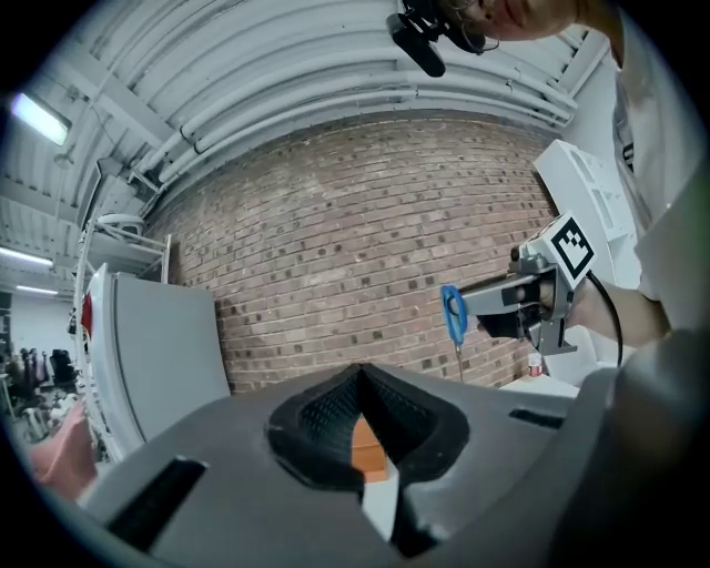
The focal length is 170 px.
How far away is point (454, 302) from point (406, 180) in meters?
0.824

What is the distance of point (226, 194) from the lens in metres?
0.891

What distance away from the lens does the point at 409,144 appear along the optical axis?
806 millimetres

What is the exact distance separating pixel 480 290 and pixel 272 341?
33.02 inches

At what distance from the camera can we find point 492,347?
633 mm

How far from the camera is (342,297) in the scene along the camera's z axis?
73.2 cm

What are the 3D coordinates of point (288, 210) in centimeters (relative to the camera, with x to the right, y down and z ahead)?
(-35.8, -38.7, 81.6)

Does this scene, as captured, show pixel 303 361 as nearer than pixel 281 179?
Yes

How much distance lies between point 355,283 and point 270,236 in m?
0.516

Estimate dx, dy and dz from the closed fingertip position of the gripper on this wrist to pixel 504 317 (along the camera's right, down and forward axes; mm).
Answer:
(189, -7, 68)

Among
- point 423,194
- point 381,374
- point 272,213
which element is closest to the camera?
point 381,374

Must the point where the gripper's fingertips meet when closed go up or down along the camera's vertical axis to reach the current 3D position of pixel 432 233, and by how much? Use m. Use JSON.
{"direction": "up", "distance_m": 0.285}

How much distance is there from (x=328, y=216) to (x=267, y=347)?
28.05 inches

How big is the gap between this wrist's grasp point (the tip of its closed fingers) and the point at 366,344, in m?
0.626

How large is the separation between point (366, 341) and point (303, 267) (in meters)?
0.442

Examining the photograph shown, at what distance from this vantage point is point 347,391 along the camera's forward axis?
0.086m

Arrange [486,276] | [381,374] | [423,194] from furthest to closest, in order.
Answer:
[423,194]
[486,276]
[381,374]

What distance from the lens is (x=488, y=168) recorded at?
2.443ft

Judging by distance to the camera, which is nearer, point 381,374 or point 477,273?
point 381,374

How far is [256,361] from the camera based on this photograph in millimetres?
733

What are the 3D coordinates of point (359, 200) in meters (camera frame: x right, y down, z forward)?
(0.019, -0.412, 0.783)

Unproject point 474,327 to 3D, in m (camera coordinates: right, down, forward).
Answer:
(0.536, 0.205, 0.657)

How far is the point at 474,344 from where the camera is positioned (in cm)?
64.7

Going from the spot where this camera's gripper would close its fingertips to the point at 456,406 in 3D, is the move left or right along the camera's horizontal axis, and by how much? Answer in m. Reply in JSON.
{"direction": "right", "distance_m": 0.031}

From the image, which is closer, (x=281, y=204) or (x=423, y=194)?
(x=423, y=194)

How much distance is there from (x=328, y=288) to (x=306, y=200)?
0.490 m

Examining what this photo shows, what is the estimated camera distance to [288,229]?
80.0 cm
